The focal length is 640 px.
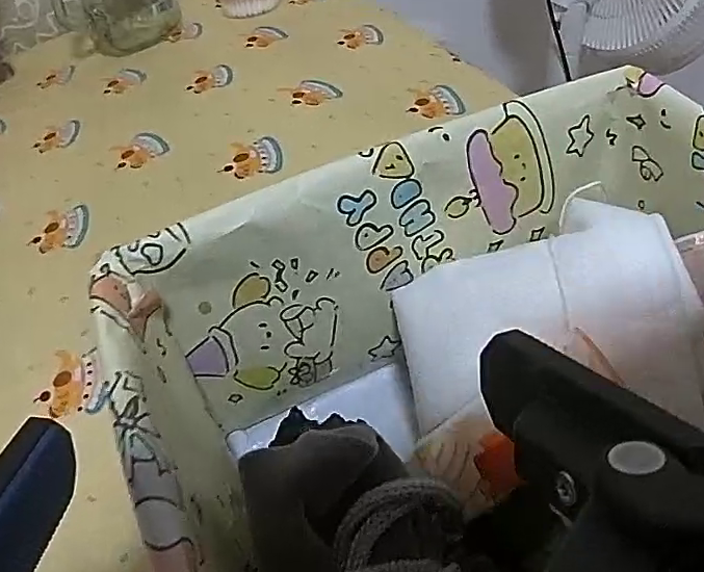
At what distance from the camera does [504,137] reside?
189 millimetres

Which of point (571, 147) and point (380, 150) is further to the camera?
point (571, 147)

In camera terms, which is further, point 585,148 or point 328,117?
point 328,117

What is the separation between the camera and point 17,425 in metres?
0.241

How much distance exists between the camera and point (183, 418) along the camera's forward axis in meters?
0.154

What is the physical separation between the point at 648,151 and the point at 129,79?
387 millimetres

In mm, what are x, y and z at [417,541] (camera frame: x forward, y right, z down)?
(122, 14, 51)

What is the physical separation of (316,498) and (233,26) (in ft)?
1.548

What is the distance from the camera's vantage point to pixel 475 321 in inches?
7.16

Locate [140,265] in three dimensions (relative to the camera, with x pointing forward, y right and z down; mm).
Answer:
(157, -54, -5)

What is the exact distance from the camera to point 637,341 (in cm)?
16.2

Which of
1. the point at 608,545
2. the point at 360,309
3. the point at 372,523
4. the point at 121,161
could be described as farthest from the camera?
the point at 121,161

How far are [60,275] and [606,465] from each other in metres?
0.297

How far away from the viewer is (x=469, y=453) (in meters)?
0.155

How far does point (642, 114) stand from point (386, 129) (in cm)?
18.1

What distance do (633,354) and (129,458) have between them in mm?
128

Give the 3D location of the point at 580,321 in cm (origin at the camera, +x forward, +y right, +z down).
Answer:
(16.9, 6.3, 1.0)

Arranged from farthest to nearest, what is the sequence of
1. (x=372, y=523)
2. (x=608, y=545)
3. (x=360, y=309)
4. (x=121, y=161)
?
(x=121, y=161), (x=360, y=309), (x=372, y=523), (x=608, y=545)

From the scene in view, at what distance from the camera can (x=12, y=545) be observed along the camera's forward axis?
0.082 m

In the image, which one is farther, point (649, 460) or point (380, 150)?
point (380, 150)

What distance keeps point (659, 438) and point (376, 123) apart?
316 millimetres

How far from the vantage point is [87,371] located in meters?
0.258

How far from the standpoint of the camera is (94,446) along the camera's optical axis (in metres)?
0.232
